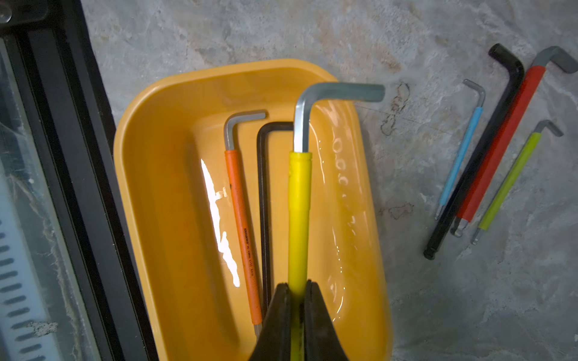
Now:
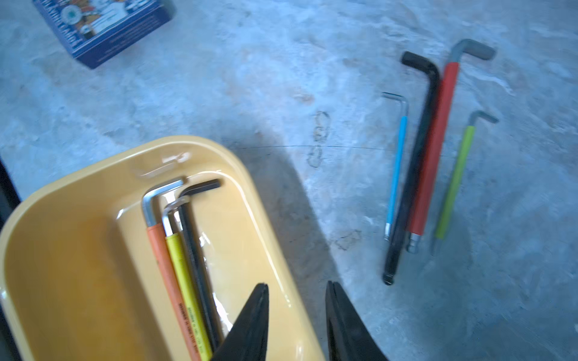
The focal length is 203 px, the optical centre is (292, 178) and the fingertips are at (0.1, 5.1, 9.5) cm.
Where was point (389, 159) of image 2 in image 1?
[455, 146]
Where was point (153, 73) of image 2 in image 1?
[254, 0]
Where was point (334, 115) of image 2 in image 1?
[415, 89]
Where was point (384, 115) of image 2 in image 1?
[460, 101]
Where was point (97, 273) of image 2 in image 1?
[177, 181]
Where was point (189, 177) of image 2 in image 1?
[271, 113]
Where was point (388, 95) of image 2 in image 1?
[470, 83]
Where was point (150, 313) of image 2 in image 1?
[212, 232]
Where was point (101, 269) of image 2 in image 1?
[180, 179]
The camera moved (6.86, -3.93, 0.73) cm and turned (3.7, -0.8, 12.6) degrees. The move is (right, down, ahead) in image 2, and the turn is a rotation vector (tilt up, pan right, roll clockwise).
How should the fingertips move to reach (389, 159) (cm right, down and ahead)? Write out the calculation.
Same point in image 1: (455, 146)
Lens distortion: small
With the camera's turn undone = (455, 146) rotated by (-3.7, 0.8, -12.6) degrees = (448, 124)
Shift in x = 448 − 389 = 59 px
Pixels from centre = 448 − 292 = 156 px
Depth = (focal length × move right − pixels from centre × move ahead) ÷ shift = (203 × 6.86 − 156 × 0.73) ÷ 59 = (1392.58 − 113.88) ÷ 59 = 1278.7 ÷ 59 = 21.7 cm
Right of the camera = (x − centre x) × depth ÷ focal length = (389 − 292) × 21.7 ÷ 203 = 10.4 cm
Down from the camera = (y − centre y) × depth ÷ focal length = (159 − 178) × 21.7 ÷ 203 = -2.0 cm
From the fingertips = (right, down, depth) − fingertips = (10.4, -2.0, 21.7) − (0.1, 5.1, 9.5) = (10.3, -7.1, 12.2) cm
Would the fingertips close on that exact spot? no
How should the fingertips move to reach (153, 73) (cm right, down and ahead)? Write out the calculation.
Same point in image 1: (254, 0)
Lens distortion: small
With the camera's turn undone = (254, 0) rotated by (-3.7, 0.8, -12.6) degrees = (224, 34)
Shift in x = 224 − 153 = 71 px
Pixels from centre = 224 − 292 = -68 px
Depth = (focal length × move right − pixels from centre × move ahead) ÷ shift = (203 × 6.86 − (-68) × 0.73) ÷ 71 = (1392.58 − (-49.64)) ÷ 71 = 1442.22 ÷ 71 = 20.3 cm
Right of the camera ≈ -13.9 cm
Down from the camera ≈ -9.9 cm
From the fingertips = (right, down, depth) − fingertips = (-13.9, -9.9, 20.3) − (0.1, 5.1, 9.5) = (-14.0, -15.0, 10.8) cm
Would the fingertips close on that exact spot? no
